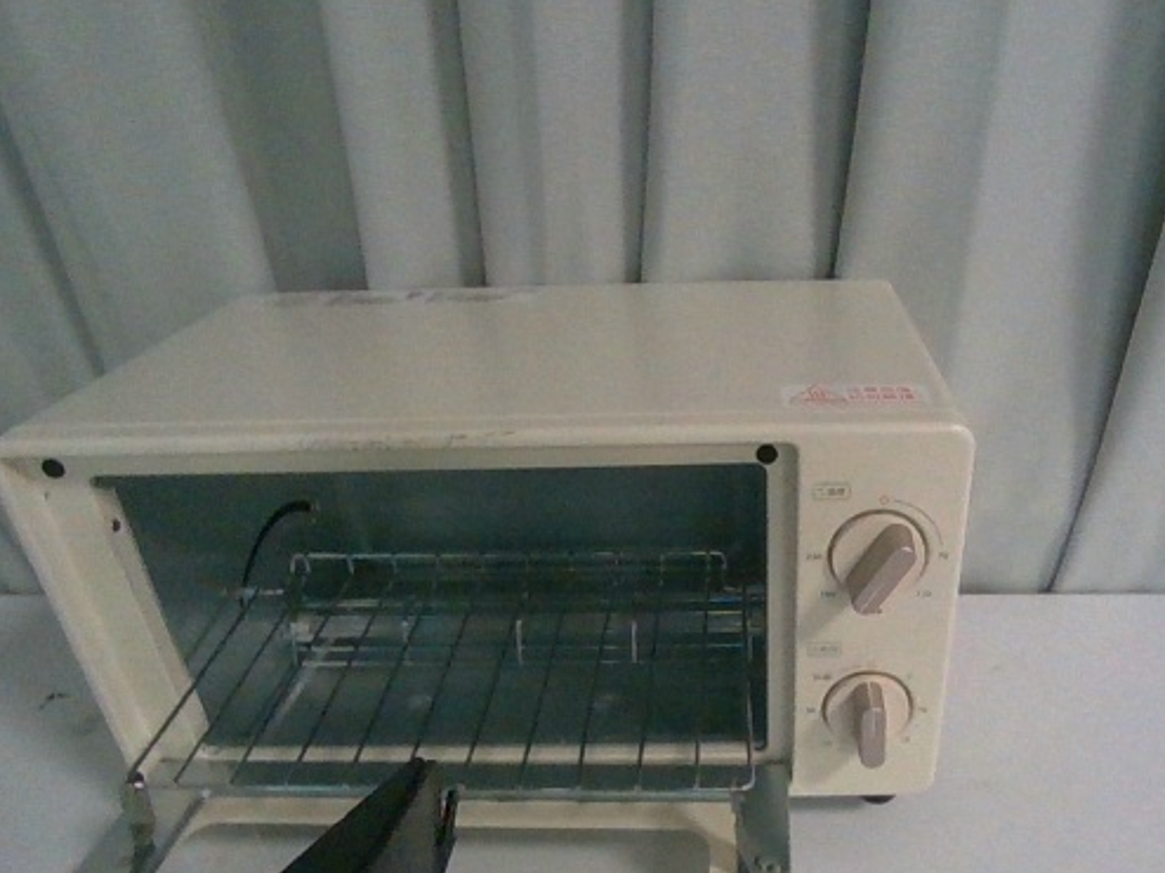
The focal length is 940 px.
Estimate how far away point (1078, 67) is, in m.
0.424
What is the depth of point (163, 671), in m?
0.377
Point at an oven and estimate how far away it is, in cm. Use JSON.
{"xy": [604, 550], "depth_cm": 54.1}
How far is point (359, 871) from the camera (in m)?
0.080
